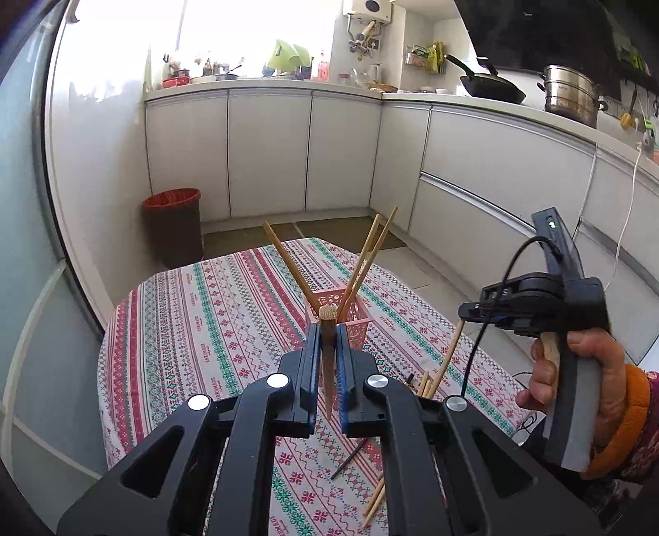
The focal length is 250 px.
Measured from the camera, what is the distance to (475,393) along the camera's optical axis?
32.0cm

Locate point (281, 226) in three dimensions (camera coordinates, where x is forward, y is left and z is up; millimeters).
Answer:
(1353, 260, 235)

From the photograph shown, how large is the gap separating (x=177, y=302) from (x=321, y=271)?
322 millimetres

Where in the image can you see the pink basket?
[352, 318]

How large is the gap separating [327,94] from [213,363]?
1235 millimetres

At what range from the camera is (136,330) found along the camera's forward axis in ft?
1.187

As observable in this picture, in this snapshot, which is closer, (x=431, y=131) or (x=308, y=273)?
(x=308, y=273)

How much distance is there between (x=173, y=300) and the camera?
44.3 centimetres

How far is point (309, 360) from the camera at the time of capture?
9.3 centimetres

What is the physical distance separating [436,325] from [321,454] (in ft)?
1.042

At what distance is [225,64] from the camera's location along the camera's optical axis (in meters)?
1.150

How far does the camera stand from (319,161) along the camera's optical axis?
1.234 m

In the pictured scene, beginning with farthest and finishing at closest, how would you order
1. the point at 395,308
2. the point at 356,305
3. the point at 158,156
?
the point at 158,156
the point at 395,308
the point at 356,305

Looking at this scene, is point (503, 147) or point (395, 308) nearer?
point (395, 308)

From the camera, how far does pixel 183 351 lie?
350 millimetres

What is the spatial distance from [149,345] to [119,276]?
423mm

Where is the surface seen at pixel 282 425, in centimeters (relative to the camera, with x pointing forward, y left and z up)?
(6.4, 1.4, -4.6)

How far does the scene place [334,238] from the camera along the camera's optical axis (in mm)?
1290
